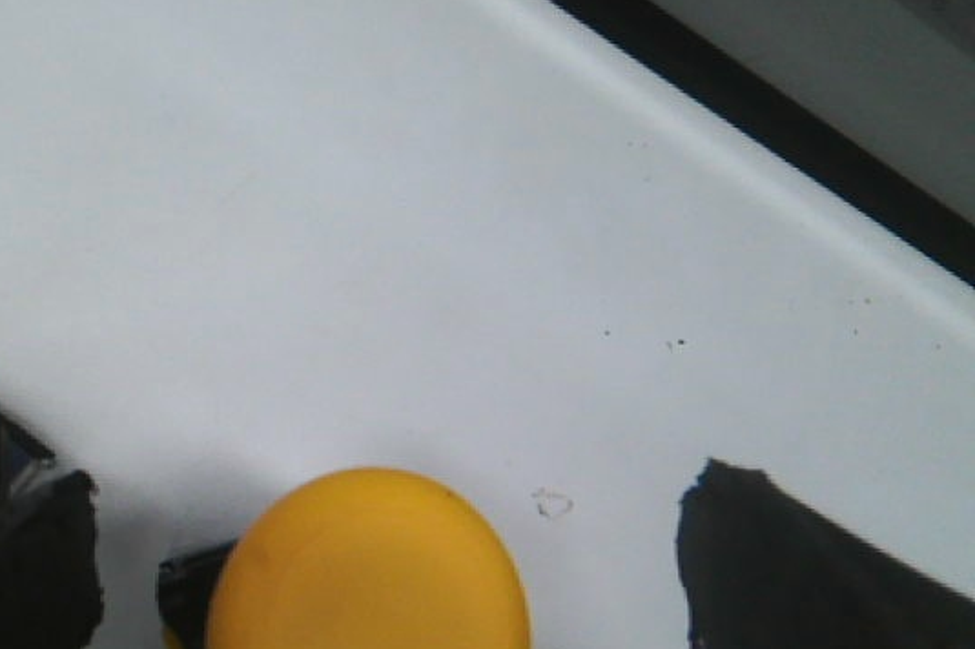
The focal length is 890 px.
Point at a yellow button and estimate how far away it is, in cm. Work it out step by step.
Position in the image: (369, 631)
Edge pixels: (208, 637), (527, 637)
Apparent size = 527 - 208 = 319 px
Physical size ~ 3.8 cm
Distance from the camera = focal length * physical size / apparent size = 890 * 3.8 / 319 = 10.6 cm
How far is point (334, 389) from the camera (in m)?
0.19
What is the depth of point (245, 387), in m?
0.18
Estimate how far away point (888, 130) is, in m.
0.23
